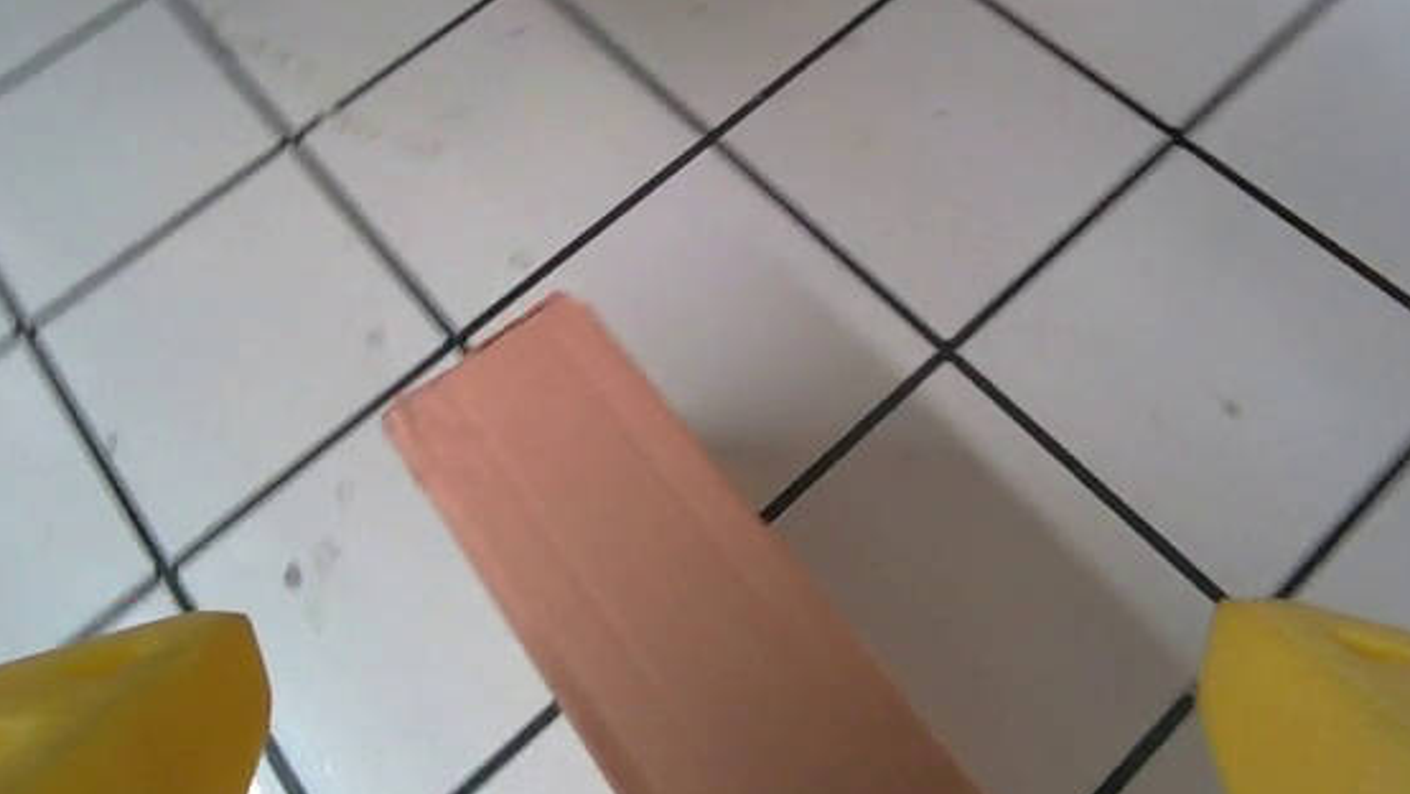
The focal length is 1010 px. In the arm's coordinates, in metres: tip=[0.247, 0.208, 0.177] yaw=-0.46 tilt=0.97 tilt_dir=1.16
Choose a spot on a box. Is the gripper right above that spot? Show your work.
Box: pixel (657, 609)
Where the gripper would land: (763, 727)
Error right in the picture ≈ -0.016 m
Error up in the picture ≈ 0.018 m
Picture right, in the arm's axes = (cos(yaw), sin(yaw)) = (cos(-0.46), sin(-0.46)) = (0.896, -0.444)
Picture up, in the arm's axes = (-sin(yaw), cos(yaw)) = (0.444, 0.896)
Move = error right · picture right + error up · picture up = -0.016 · (0.896, -0.444) + 0.018 · (0.444, 0.896) = (-0.006, 0.023) m
Target = tip + move = (0.247, 0.208) + (-0.006, 0.023) = (0.241, 0.231) m
Distance to move = √((-0.006)² + 0.023²) = 0.024 m
Lined up (within 0.02 m)? 0.024 ≥ 0.02, so no
